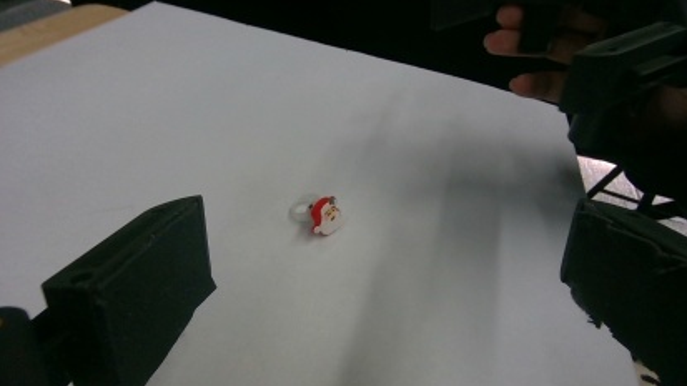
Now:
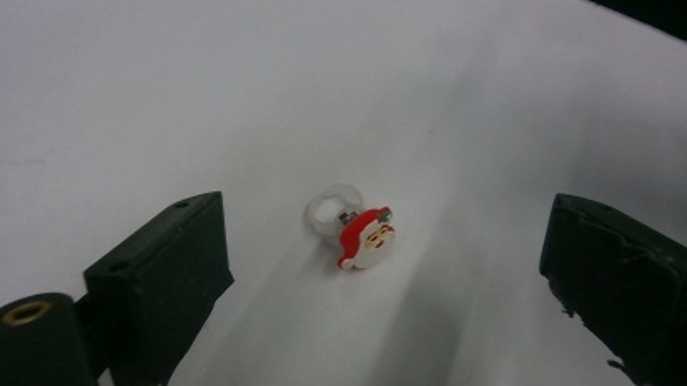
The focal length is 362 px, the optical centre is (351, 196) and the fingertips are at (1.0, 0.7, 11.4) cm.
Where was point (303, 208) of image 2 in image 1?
[287, 210]
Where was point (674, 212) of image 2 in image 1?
[509, 192]
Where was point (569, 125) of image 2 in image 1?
[441, 153]
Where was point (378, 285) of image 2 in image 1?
[337, 243]
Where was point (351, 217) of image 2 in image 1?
[313, 203]
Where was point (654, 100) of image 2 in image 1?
[493, 132]
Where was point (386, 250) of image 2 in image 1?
[338, 223]
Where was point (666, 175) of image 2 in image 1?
[503, 173]
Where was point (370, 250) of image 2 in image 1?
[328, 222]
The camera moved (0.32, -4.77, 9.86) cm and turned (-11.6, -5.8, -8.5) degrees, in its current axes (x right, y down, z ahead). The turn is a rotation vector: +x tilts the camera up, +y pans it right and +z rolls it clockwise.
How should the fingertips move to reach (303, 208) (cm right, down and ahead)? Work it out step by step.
Match in image 1: (287, 210)
Lens distortion: small
With the camera's turn undone = (287, 210) rotated by (11.6, 5.8, 8.5) degrees = (328, 130)
Disparity in y = 130 − 208 = -78 px
Pixels from centre = 130 − 196 = -66 px
Depth = (focal length × move down − pixels from centre × move ahead) ÷ disparity = (362 × (-4.77) − (-66) × 9.86) ÷ (-78) = (-1726.74 − (-650.76)) ÷ (-78) = -1075.98 ÷ (-78) = 13.8 cm
Right of the camera = (x − centre x) × depth ÷ focal length = (303 − 351) × 13.8 ÷ 362 = -1.8 cm
Down from the camera = (y − centre y) × depth ÷ focal length = (208 − 196) × 13.8 ÷ 362 = 0.5 cm
From the fingertips = (right, down, depth) − fingertips = (-1.8, 0.5, 13.8) − (1.0, 0.7, 11.4) = (-2.8, -0.2, 2.4) cm
If I closed now, would that point be between the fingertips? no
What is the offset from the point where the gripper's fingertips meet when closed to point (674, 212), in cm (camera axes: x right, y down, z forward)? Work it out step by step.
Match in image 1: (509, 192)
Lens distortion: small
With the camera's turn undone = (509, 192) rotated by (11.6, 5.8, 8.5) degrees = (562, 144)
Disparity in x = 562 − 674 = -112 px
Pixels from centre = 562 − 351 = 211 px
Depth = (focal length × move right − pixels from centre × move ahead) ÷ disparity = (362 × 0.32 − 211 × 9.86) ÷ (-112) = (115.84 − 2080.46) ÷ (-112) = -1964.62 ÷ (-112) = 17.5 cm
Right of the camera ≈ 15.8 cm
Down from the camera ≈ 0.8 cm
From the fingertips = (right, down, depth) − fingertips = (15.8, 0.8, 17.5) − (1.0, 0.7, 11.4) = (14.8, 0.1, 6.1) cm
If I closed now, would that point be between the fingertips? no
